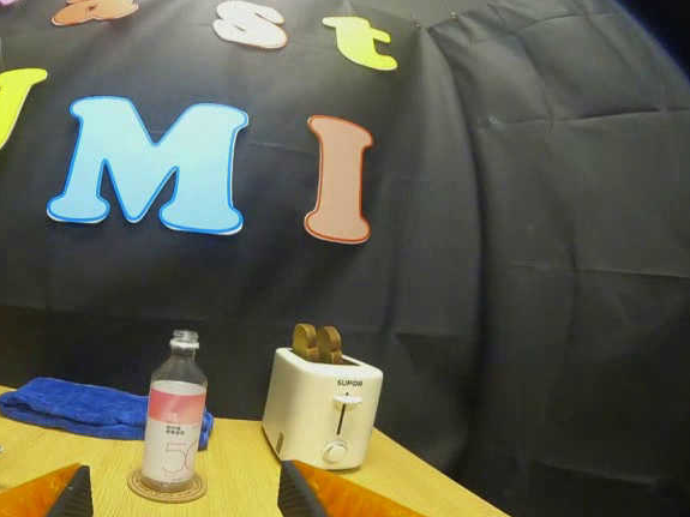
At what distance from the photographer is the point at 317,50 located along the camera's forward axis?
814mm

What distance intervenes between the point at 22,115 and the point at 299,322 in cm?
68.2

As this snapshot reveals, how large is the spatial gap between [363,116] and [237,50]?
316 mm

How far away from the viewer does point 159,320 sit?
1.766 feet

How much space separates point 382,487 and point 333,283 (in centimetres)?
40.6

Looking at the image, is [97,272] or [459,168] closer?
[97,272]

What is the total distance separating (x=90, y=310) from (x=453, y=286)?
69.7 centimetres

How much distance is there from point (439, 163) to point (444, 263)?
0.844ft

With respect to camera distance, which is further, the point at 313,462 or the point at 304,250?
the point at 304,250

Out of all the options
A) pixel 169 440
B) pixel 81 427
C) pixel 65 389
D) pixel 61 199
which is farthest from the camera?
pixel 61 199

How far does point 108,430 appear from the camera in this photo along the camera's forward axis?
36.5cm

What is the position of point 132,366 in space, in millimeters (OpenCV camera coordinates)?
(-327, 194, 511)

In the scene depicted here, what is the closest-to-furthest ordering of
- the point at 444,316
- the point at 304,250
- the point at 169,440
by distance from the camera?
the point at 169,440 → the point at 304,250 → the point at 444,316

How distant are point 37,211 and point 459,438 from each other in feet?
3.223

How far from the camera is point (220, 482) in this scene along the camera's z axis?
333mm

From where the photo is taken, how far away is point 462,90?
93.3cm

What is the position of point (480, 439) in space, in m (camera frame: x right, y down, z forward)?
(0.328, 0.392, 0.695)

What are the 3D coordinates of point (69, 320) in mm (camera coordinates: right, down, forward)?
(-420, 105, 470)

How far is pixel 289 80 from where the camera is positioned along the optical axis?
75.2cm

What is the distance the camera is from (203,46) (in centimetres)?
68.6

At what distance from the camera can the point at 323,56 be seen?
81.5 cm

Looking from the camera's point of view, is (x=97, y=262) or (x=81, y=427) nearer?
(x=81, y=427)

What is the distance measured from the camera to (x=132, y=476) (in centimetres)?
28.6
